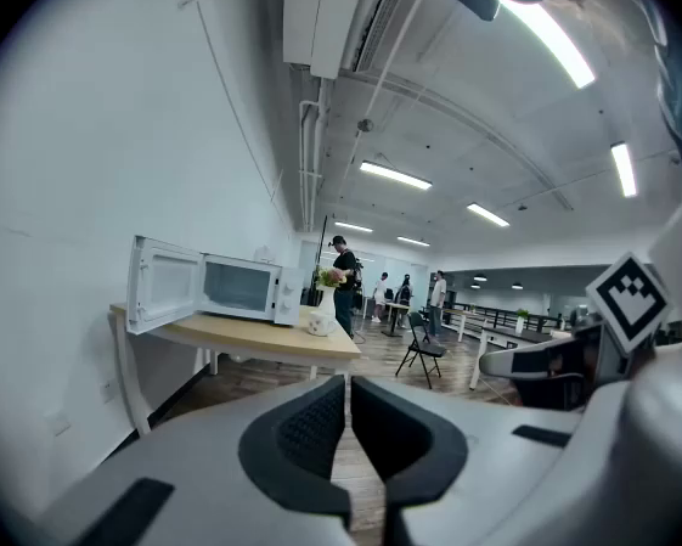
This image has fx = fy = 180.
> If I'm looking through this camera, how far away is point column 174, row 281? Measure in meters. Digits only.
0.492
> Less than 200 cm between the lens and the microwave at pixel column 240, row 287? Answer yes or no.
yes
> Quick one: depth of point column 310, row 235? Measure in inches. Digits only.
226.0
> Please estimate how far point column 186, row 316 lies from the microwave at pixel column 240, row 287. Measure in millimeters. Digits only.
251
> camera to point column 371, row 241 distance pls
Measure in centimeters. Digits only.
580.9
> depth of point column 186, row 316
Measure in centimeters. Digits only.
58.3
